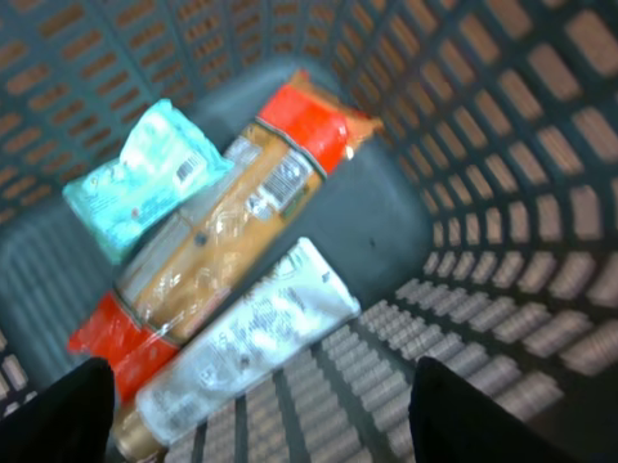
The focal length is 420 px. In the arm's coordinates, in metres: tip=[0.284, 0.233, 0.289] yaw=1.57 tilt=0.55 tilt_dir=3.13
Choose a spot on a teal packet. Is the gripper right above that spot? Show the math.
Teal packet: pixel (170, 162)
Going straight down, the gripper lands at: (253, 304)
Error right in the image ≈ -0.067 m
Error up in the image ≈ 0.113 m
Image right, in the arm's axes = (cos(yaw), sin(yaw)) = (cos(1.57), sin(1.57)) = (0.001, 1.000)
Image up, in the arm's axes = (-sin(yaw), cos(yaw)) = (-1.000, 0.001)
Move = error right * image right + error up * image up = -0.067 * (0.001, 1.000) + 0.113 * (-1.000, 0.001) = (-0.113, -0.067) m
Goal = tip + move = (0.284, 0.233) + (-0.113, -0.067) = (0.171, 0.166) m
Distance to move = sqrt((-0.113)^2 + (-0.067)^2) = 0.131 m
Lined up (within 0.02 m)? 0.131 >= 0.02, so no
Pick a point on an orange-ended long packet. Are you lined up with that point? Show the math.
Orange-ended long packet: pixel (308, 133)
Going straight down, the gripper lands at: (253, 304)
Error right in the image ≈ 0.043 m
Error up in the image ≈ 0.137 m
Image right, in the arm's axes = (cos(yaw), sin(yaw)) = (cos(1.57), sin(1.57)) = (0.001, 1.000)
Image up, in the arm's axes = (-sin(yaw), cos(yaw)) = (-1.000, 0.001)
Move = error right * image right + error up * image up = 0.043 * (0.001, 1.000) + 0.137 * (-1.000, 0.001) = (-0.137, 0.043) m
Goal = tip + move = (0.284, 0.233) + (-0.137, 0.043) = (0.147, 0.276) m
Distance to move = sqrt((-0.137)^2 + 0.043^2) = 0.144 m
Lined up (within 0.02 m)? 0.144 >= 0.02, so no
